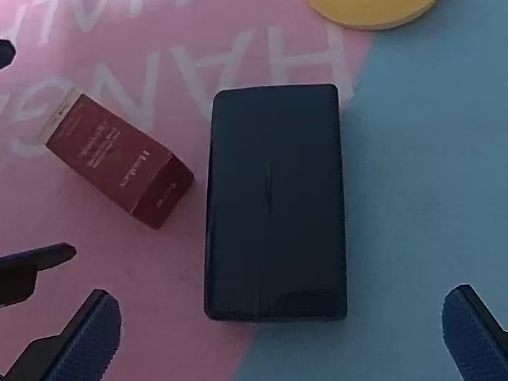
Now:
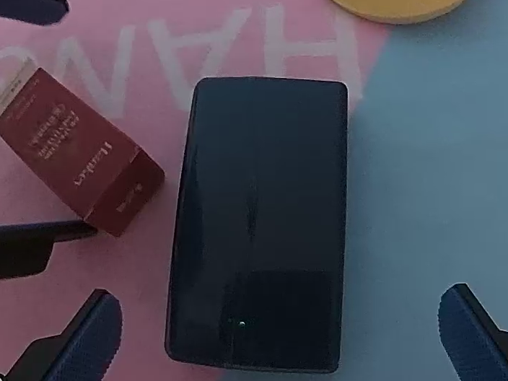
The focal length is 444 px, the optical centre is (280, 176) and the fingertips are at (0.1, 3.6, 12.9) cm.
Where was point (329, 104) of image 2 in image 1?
[323, 106]
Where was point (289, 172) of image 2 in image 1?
[294, 162]
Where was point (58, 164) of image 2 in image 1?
[105, 171]
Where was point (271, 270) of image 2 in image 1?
[286, 242]
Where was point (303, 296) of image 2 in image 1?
[314, 262]
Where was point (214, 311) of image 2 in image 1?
[242, 277]
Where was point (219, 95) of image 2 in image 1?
[230, 106]
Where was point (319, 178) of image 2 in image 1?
[318, 165]
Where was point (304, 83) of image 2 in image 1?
[303, 88]
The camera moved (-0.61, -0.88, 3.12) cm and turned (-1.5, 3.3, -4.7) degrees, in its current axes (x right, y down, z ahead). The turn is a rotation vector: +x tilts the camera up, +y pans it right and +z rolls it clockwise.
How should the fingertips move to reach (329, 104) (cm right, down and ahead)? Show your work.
In image 1: (323, 106)
Lens distortion: small
Without the rotation = (323, 106) rotated by (1.5, -3.3, 4.7) degrees = (304, 97)
Shift in x = 304 - 329 = -25 px
Pixels from centre = 304 - 280 = 24 px
Depth = (focal length * move right - pixels from centre * move ahead) / shift = (444 * (-0.61) - 24 * 3.12) / (-25) = (-270.84 - 74.88) / (-25) = -345.72 / (-25) = 13.8 cm
Right of the camera = (x - centre x) * depth / focal length = (329 - 280) * 13.8 / 444 = 1.5 cm
Down from the camera = (y - centre y) * depth / focal length = (104 - 176) * 13.8 / 444 = -2.2 cm
Offset = (right, down, depth) - fingertips = (1.5, -2.2, 13.8) - (0.1, 3.6, 12.9) = (1.4, -5.8, 0.9) cm
Would closing now pinch that exact spot? no
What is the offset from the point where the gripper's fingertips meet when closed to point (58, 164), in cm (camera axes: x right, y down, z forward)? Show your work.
In image 1: (105, 171)
Lens distortion: significant, but it mostly cancels in the depth
Without the rotation = (105, 171) rotated by (1.5, -3.3, 4.7) degrees = (76, 143)
Shift in y = 143 - 164 = -21 px
Pixels from centre = 143 - 176 = -33 px
Depth = (focal length * move down - pixels from centre * move ahead) / shift = (444 * (-0.88) - (-33) * 3.12) / (-21) = (-390.72 - (-102.96)) / (-21) = -287.76 / (-21) = 13.7 cm
Right of the camera ≈ -7.6 cm
Down from the camera ≈ -0.4 cm
Offset = (right, down, depth) - fingertips = (-7.6, -0.4, 13.7) - (0.1, 3.6, 12.9) = (-7.7, -4.0, 0.8) cm
Would closing now pinch that exact spot? no
